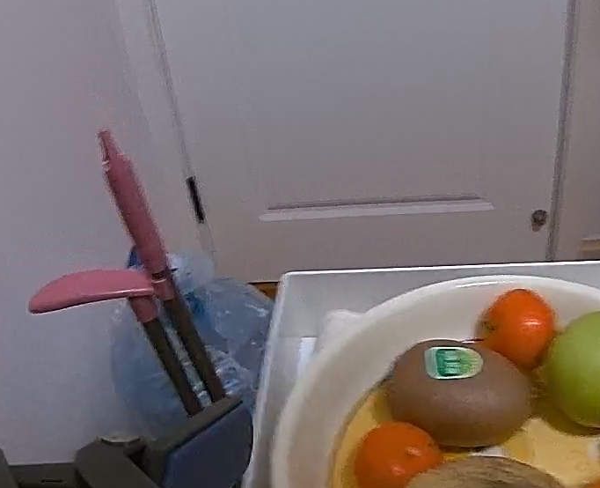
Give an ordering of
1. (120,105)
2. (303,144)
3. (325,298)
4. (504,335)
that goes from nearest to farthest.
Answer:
1. (504,335)
2. (325,298)
3. (120,105)
4. (303,144)

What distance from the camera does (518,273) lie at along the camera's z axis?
31.4 cm

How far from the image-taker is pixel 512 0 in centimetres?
104.3

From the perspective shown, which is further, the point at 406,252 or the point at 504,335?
the point at 406,252

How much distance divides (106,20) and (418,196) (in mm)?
711

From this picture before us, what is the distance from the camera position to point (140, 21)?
45.17 inches

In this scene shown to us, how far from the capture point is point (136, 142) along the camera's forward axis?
125.3 centimetres

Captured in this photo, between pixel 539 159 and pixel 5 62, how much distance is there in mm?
984

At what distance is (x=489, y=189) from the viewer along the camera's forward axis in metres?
1.303

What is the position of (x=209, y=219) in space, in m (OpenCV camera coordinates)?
(-0.199, -0.052, 1.432)

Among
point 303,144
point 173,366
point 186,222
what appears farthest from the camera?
point 186,222

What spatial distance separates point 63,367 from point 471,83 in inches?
33.71

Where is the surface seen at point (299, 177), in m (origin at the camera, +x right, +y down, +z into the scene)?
(-0.002, -0.135, 1.340)

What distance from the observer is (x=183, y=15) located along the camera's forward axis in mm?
1144

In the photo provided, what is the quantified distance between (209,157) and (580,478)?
45.47 inches

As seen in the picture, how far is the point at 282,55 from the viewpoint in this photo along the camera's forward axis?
117.4 cm

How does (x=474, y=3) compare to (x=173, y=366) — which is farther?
(x=474, y=3)

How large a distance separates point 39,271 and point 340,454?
744mm

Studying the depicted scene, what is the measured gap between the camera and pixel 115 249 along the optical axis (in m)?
1.155

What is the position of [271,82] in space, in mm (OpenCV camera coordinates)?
(-60, -301, 1210)

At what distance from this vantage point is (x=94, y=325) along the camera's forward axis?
3.488 ft

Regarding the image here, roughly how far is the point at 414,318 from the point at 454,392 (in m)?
0.059

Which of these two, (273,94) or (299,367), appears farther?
(273,94)
